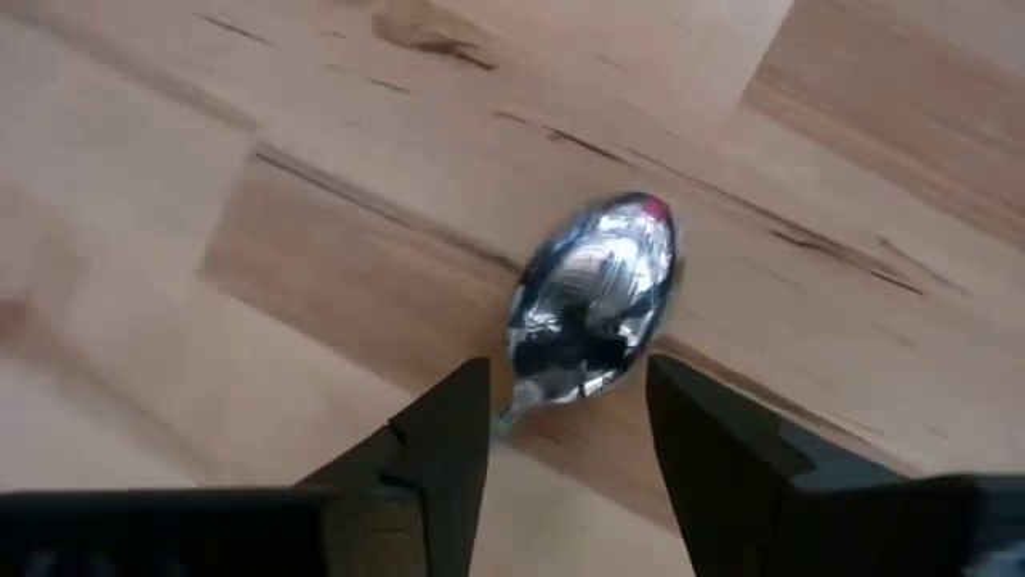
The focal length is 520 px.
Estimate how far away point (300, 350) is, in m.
0.145
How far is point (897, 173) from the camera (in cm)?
12.4
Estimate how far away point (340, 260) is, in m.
0.140
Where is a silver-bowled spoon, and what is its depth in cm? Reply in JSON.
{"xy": [593, 297], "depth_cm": 12.6}
